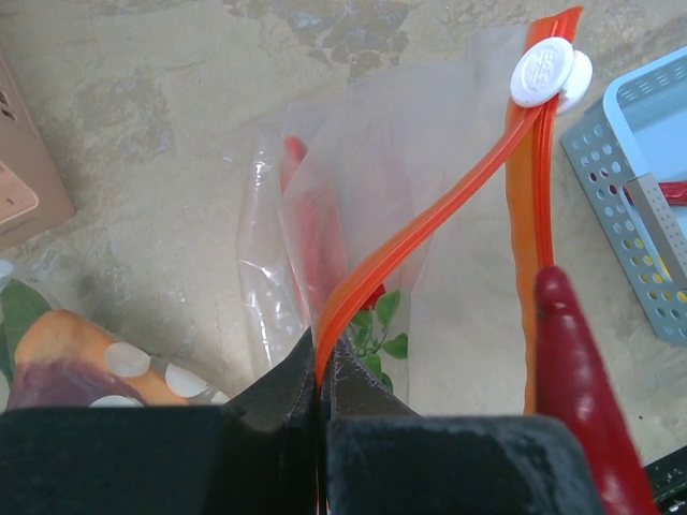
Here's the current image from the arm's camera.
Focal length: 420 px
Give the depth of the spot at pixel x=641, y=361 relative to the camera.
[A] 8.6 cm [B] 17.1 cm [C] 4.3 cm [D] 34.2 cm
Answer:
D
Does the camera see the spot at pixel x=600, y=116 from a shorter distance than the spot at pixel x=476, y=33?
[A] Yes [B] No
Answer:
A
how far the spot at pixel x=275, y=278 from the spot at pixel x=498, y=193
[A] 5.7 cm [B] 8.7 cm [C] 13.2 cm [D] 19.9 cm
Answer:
D
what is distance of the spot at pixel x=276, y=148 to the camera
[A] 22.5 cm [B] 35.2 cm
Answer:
B
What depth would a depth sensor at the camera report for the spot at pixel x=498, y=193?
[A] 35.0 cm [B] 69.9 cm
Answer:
A
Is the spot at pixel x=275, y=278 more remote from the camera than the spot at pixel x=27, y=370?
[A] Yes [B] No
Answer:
A
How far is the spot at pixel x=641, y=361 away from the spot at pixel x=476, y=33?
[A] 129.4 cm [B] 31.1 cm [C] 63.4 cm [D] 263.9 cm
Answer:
B
